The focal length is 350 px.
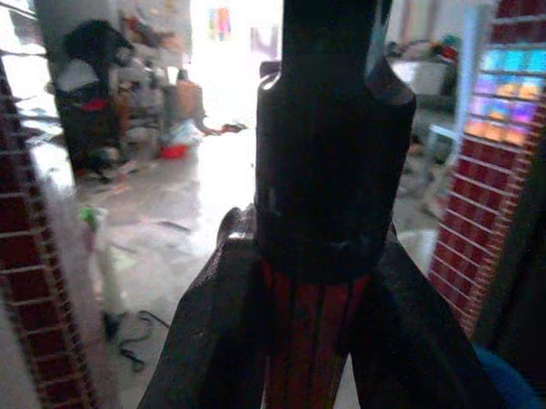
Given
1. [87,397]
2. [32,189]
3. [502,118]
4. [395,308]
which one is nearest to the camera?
[395,308]

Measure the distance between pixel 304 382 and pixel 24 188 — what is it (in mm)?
429

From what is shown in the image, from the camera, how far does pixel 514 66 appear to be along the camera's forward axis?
0.721 meters

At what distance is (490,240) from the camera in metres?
0.820

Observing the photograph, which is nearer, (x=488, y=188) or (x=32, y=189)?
(x=32, y=189)

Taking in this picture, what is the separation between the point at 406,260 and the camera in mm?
71

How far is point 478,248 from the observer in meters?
0.852

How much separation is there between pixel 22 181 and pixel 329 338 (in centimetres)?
43.4

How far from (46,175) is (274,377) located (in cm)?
45.4

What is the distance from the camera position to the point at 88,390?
539mm

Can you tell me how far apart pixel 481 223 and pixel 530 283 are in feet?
0.639

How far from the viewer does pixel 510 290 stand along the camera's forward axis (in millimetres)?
871

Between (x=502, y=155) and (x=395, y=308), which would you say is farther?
(x=502, y=155)

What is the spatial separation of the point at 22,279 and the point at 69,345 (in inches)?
4.83

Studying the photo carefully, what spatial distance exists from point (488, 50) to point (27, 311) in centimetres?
98.6

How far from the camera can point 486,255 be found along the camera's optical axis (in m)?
0.832

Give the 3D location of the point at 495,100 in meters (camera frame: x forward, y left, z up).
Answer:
(0.767, -0.487, 0.231)

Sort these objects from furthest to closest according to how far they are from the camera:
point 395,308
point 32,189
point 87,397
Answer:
point 87,397 → point 32,189 → point 395,308

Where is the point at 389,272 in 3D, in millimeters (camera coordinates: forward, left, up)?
(64, -21, -12)

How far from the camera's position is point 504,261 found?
822mm

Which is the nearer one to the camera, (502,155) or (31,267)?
(31,267)

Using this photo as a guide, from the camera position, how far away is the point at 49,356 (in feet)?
1.586

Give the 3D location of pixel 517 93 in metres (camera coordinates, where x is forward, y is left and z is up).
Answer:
(0.721, -0.504, 0.233)
